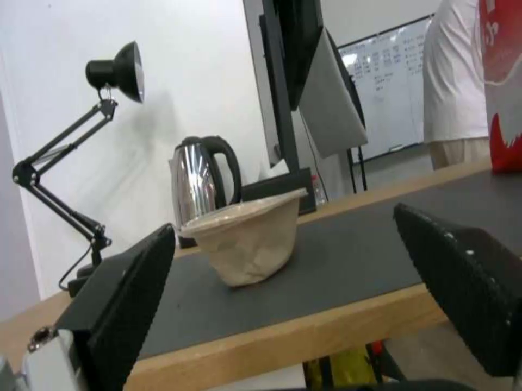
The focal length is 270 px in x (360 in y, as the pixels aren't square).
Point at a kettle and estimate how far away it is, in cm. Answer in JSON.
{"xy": [198, 189], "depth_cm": 76.5}
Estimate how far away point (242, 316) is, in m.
0.270
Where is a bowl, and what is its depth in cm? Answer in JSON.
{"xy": [247, 238], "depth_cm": 29.8}
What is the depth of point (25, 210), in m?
0.895
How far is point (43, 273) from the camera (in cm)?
90.5
